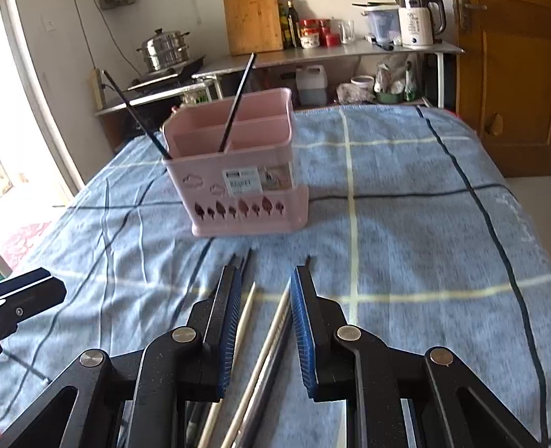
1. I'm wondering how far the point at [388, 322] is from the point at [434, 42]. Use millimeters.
1310
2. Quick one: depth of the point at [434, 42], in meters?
1.022
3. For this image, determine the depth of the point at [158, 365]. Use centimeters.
6.5
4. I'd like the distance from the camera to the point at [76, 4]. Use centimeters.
105.9
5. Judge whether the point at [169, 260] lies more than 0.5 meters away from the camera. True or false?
false
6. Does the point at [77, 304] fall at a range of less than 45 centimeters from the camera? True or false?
true
